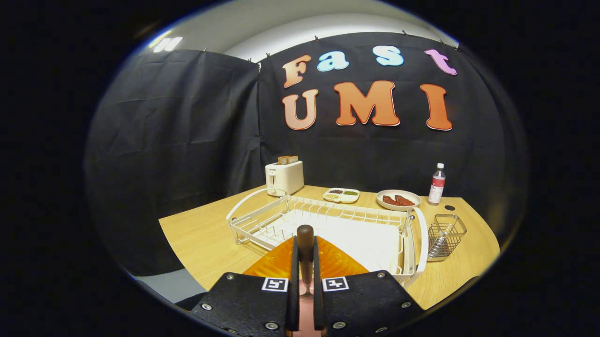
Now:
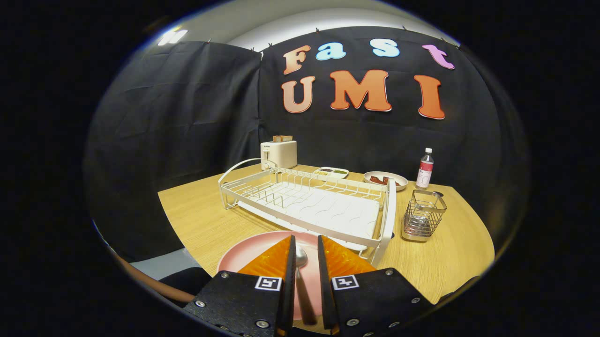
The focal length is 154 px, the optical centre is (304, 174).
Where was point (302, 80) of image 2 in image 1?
[304, 94]
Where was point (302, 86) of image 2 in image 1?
[304, 100]
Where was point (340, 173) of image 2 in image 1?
[351, 194]
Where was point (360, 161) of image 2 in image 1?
[370, 179]
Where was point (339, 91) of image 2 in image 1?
[344, 105]
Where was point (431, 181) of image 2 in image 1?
[442, 196]
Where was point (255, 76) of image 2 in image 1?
[253, 90]
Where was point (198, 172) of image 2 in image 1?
[199, 194]
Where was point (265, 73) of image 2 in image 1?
[264, 86]
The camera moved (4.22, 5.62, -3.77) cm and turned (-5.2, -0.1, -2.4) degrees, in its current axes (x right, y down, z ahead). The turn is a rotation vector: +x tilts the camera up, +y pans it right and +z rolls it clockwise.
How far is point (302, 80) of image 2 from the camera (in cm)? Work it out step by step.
In image 1: (304, 94)
Lens distortion: too large to triangulate
Depth ≈ 87.4 cm
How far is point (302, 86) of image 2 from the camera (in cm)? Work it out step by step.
In image 1: (304, 100)
Lens distortion: too large to triangulate
Depth ≈ 88.9 cm
